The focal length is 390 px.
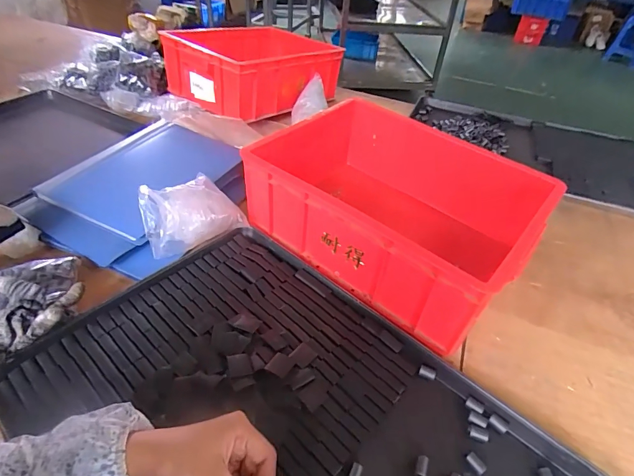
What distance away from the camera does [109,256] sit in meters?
0.603

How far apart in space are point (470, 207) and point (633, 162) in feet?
1.774

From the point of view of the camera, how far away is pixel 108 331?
50.4 cm

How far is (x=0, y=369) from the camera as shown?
0.453 m

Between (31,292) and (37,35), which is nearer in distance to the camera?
(31,292)

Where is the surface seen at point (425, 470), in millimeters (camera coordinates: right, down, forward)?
(112, 241, 403)

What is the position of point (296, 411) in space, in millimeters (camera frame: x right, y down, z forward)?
(-23, 194, 435)

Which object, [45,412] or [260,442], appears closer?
[260,442]

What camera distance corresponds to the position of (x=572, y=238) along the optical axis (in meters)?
0.754

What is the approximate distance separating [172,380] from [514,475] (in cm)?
39.0

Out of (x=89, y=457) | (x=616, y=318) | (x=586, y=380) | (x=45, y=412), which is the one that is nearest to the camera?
(x=89, y=457)

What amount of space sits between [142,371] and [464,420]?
0.383m

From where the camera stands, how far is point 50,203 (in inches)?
26.19

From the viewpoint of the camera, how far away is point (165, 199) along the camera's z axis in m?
0.589

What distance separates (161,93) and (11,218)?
570mm

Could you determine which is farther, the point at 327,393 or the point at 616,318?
the point at 616,318

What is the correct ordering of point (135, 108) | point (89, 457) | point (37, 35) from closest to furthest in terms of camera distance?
point (89, 457)
point (135, 108)
point (37, 35)

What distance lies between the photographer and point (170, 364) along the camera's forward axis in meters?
0.469

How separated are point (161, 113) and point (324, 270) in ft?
1.965

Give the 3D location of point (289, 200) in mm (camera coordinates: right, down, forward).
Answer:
(-40, -55, 580)

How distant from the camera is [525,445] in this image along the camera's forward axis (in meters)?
0.437

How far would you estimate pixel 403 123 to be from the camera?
0.724 metres

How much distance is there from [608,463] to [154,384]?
52.0 cm
